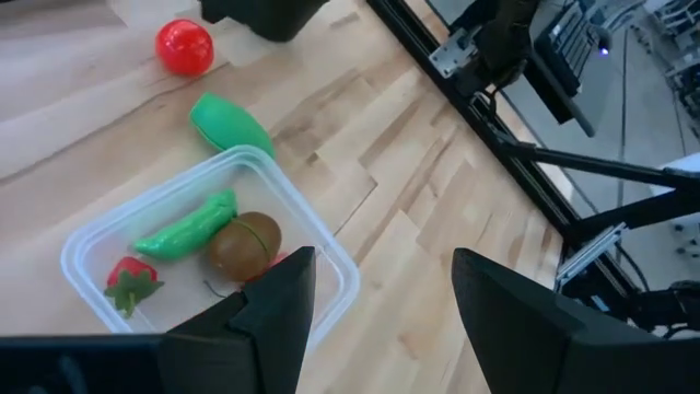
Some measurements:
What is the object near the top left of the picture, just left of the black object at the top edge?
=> A shiny red ball-like item
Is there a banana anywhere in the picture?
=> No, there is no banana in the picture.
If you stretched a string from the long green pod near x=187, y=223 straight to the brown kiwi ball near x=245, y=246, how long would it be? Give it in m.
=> 0.052
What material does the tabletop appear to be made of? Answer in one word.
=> Wood
